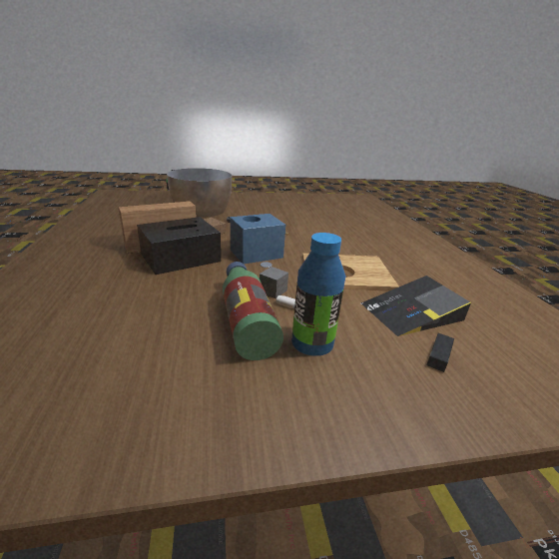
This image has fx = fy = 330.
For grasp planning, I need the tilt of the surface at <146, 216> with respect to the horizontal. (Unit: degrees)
90
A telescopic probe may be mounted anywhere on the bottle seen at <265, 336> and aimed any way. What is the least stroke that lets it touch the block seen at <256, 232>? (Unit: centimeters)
7.5
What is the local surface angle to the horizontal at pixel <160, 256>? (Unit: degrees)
90
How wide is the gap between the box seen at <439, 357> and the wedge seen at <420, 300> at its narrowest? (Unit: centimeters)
2.3
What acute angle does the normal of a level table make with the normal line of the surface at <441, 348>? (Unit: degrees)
0
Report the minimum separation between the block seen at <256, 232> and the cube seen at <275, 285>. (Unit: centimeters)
8.1
